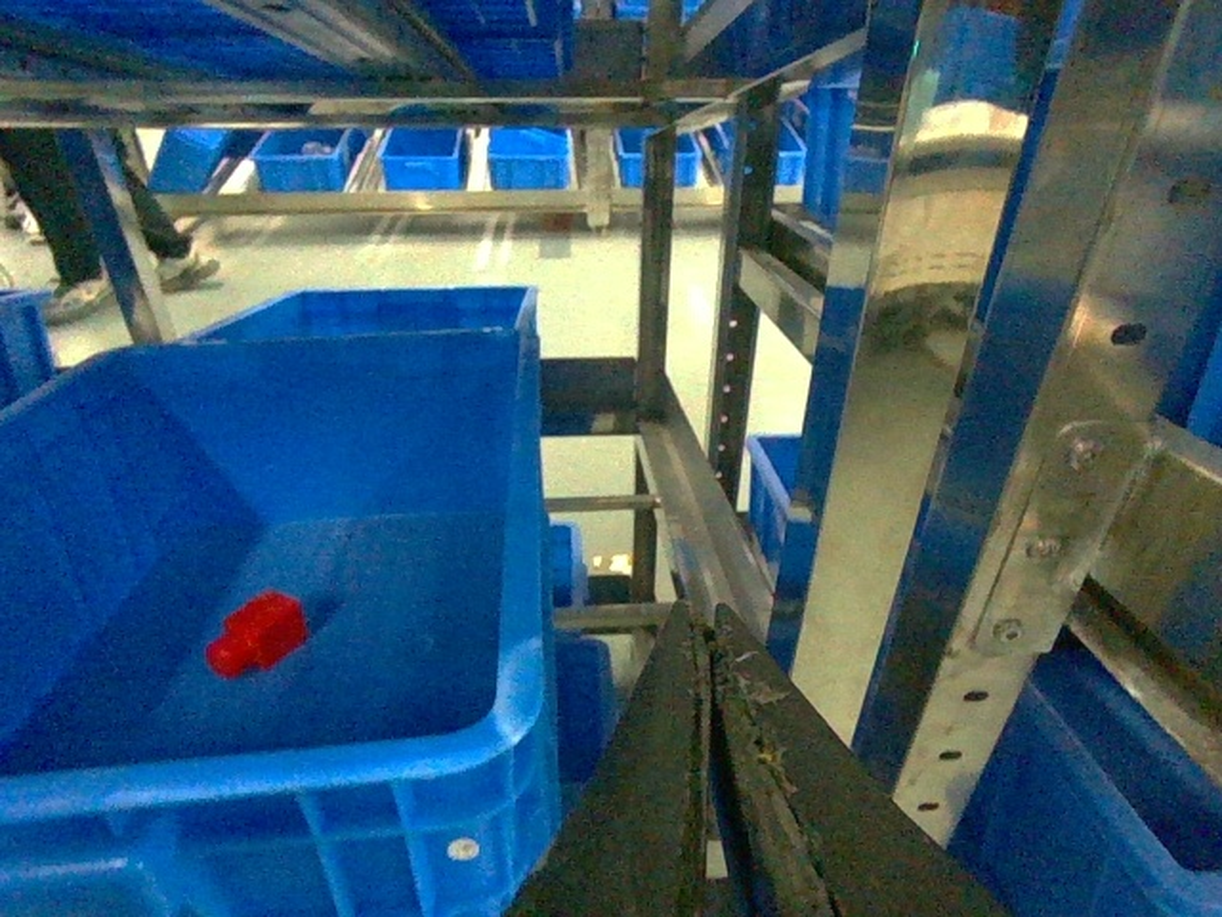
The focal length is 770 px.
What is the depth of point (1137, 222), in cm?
25.1
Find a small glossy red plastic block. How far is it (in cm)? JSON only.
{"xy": [264, 629], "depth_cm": 49.6}
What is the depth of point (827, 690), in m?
0.34
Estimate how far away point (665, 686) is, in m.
0.08
